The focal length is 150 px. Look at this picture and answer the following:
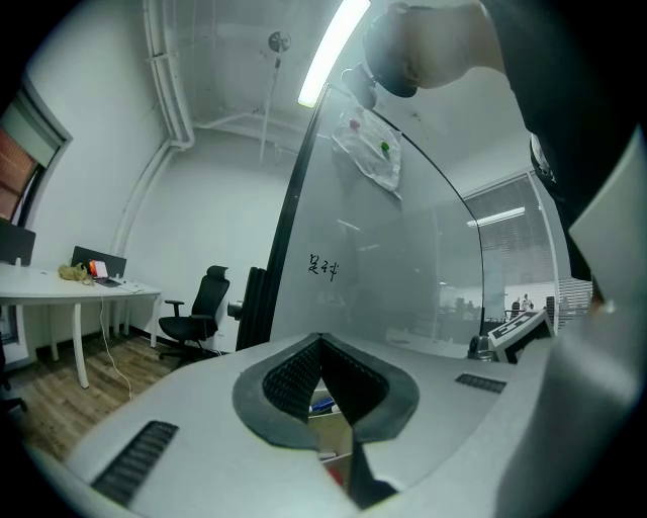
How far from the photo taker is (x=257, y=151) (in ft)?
7.000

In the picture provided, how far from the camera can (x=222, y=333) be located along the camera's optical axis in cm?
160.7

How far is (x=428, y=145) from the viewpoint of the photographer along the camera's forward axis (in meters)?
1.828

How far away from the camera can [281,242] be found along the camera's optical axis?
200 mm

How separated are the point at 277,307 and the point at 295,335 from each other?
0.048m

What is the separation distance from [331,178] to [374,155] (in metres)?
0.166

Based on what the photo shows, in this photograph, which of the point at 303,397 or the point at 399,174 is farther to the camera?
the point at 399,174

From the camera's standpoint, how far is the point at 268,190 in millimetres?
2180

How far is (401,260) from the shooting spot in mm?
305

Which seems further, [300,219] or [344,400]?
[300,219]

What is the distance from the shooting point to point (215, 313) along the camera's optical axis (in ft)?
4.762

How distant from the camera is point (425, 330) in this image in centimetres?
32.9

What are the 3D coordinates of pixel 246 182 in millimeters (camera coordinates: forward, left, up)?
(2047, 1155, 1179)

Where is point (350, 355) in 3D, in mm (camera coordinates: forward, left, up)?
(74, -16, -52)

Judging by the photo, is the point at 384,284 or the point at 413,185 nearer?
the point at 384,284

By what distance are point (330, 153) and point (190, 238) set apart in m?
2.277

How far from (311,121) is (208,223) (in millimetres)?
2185
